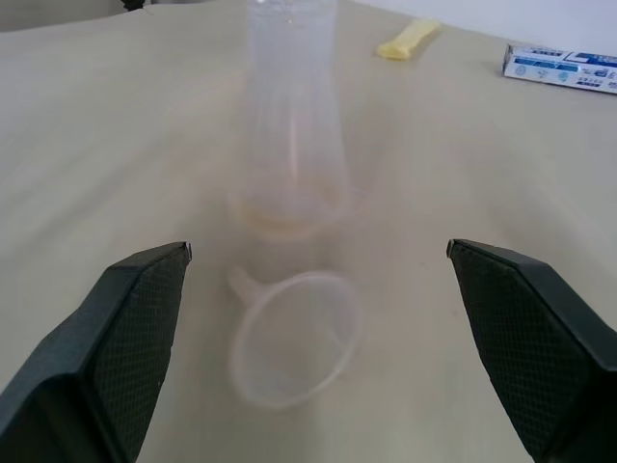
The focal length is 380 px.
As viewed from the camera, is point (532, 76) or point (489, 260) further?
point (532, 76)

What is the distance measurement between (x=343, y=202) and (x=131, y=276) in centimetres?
22.2

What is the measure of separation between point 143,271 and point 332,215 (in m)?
0.20

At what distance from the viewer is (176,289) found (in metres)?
0.09

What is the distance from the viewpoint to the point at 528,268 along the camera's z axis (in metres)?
0.07

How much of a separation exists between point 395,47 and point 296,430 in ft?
1.71

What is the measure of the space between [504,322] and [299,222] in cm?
19.4

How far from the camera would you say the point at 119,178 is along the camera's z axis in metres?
0.29

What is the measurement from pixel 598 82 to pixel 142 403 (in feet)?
2.02

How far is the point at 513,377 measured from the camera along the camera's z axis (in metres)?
0.07

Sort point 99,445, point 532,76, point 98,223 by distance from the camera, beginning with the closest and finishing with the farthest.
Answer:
1. point 99,445
2. point 98,223
3. point 532,76

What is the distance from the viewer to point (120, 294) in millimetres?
67

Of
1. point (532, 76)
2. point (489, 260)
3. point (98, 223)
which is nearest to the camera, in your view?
point (489, 260)

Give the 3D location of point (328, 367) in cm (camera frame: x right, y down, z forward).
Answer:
(1.2, 6.6, 18.3)

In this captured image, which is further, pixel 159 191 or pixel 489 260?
pixel 159 191

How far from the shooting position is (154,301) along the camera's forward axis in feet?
0.25

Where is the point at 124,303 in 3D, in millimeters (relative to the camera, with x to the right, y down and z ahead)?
(-31, 12, 65)

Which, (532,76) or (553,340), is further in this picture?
(532,76)

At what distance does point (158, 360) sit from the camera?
0.252ft

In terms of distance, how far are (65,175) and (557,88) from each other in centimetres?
57.2

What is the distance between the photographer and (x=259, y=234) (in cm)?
25.2

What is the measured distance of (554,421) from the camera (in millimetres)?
62

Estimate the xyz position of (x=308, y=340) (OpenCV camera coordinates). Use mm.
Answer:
(3, 55, 194)
